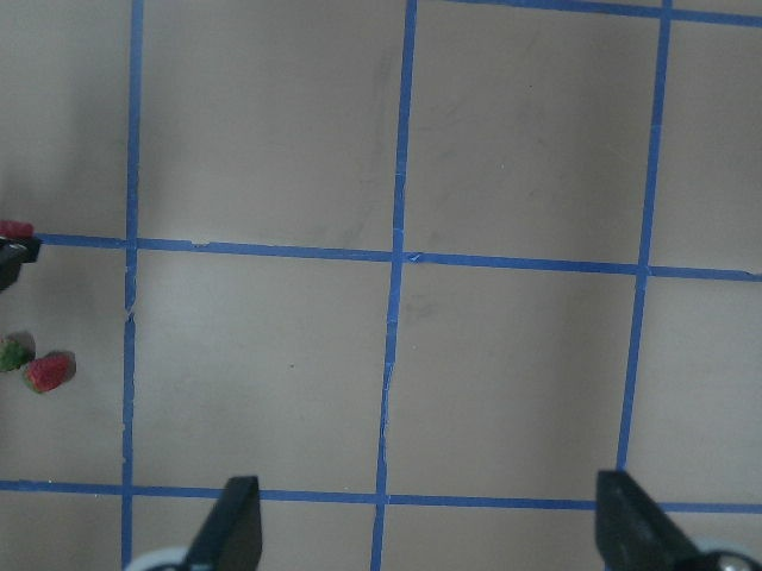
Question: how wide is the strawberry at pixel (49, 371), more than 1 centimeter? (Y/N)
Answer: Y

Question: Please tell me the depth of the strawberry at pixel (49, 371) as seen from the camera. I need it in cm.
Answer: The camera is 49.0 centimeters from the strawberry at pixel (49, 371).

